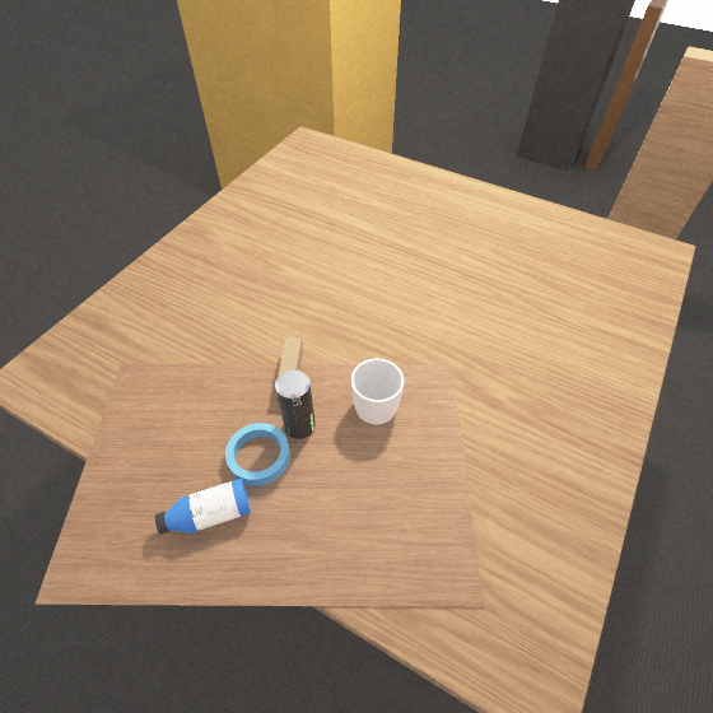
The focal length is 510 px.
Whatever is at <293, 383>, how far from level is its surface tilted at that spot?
roughly 0°

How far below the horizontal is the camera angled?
roughly 52°

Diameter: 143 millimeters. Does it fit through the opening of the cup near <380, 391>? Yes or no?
no

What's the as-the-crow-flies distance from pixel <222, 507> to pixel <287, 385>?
roughly 200 millimeters

